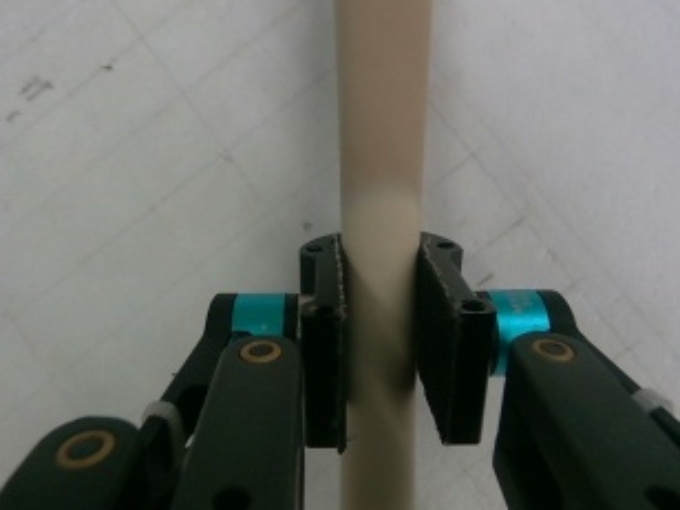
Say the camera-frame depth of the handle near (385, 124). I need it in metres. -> 0.080
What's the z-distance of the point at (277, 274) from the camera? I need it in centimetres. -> 12.0
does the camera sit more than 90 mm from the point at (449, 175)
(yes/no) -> Yes
